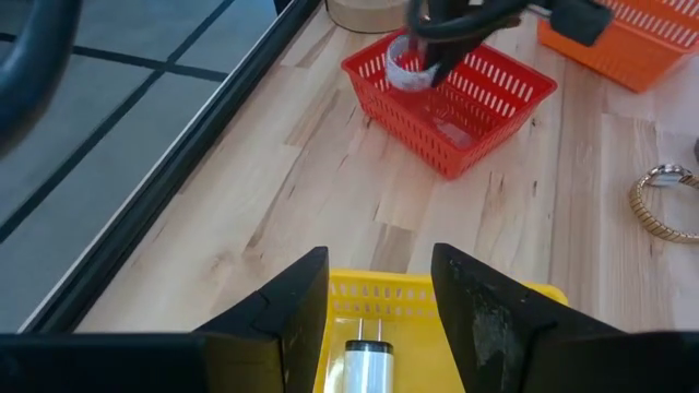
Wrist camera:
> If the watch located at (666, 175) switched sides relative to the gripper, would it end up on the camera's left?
yes
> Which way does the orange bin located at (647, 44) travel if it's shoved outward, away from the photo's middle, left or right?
right
